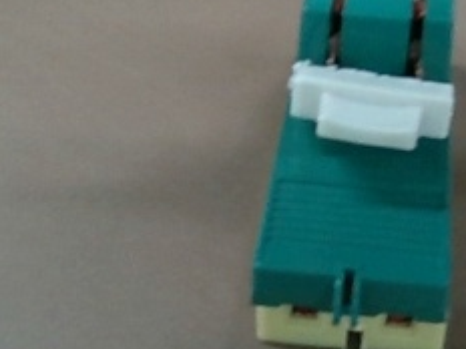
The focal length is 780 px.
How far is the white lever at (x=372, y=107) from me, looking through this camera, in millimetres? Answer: 177mm
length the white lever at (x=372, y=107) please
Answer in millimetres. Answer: 37mm
